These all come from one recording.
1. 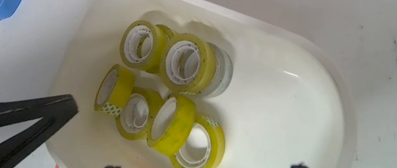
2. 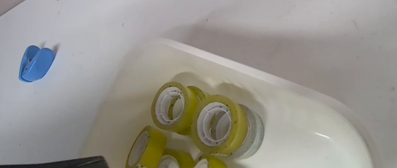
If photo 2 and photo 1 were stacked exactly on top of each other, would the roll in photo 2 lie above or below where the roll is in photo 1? Below.
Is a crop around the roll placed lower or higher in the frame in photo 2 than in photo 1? Lower.
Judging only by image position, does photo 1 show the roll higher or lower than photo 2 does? Higher.
